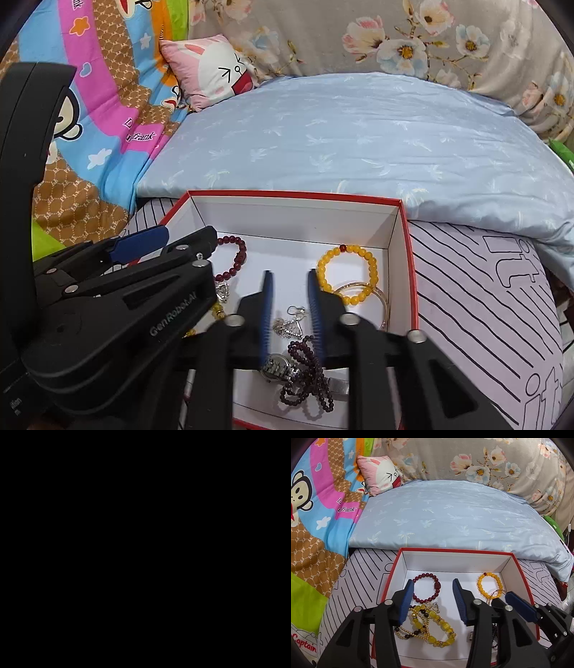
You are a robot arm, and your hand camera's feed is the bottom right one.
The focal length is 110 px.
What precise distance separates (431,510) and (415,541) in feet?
0.593

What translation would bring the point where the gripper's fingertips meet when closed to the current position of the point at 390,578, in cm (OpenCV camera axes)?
(-6.2, 0.4, 2.1)

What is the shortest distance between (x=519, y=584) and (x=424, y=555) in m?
0.192

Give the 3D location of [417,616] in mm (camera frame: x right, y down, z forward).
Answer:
(-25, 107, 159)

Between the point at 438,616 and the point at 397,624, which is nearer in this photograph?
the point at 397,624

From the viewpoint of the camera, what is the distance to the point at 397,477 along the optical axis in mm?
693

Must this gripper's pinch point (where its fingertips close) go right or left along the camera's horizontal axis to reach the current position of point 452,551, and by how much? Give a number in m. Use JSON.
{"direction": "right", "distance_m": 0.035}

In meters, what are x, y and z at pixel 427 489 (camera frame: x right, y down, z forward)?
(-0.033, -0.398, 0.604)

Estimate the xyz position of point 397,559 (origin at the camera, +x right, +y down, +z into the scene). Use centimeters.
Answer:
(-5.9, 1.1, 17.8)

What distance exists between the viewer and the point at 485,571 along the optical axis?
22.3 cm

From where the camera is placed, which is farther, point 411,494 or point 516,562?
point 411,494

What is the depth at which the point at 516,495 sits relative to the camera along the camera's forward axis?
2.287 ft

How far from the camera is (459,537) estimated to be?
0.265m

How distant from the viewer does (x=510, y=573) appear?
0.185 m

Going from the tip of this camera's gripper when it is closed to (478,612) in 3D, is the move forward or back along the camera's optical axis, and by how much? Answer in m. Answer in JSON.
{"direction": "back", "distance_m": 0.067}

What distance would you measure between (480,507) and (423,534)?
1.101ft

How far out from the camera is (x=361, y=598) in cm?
17.5

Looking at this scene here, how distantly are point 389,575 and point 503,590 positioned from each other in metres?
0.227

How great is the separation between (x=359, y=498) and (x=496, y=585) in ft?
2.011

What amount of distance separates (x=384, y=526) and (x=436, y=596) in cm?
24.2

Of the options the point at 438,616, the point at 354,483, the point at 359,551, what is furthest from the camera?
the point at 354,483

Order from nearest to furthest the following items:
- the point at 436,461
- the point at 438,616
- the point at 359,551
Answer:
1. the point at 438,616
2. the point at 359,551
3. the point at 436,461

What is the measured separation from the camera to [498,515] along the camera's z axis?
390 mm

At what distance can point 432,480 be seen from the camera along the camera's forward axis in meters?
0.810

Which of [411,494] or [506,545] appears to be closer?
[506,545]

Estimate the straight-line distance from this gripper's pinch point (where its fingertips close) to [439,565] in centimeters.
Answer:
8.8

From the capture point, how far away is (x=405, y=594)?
93mm
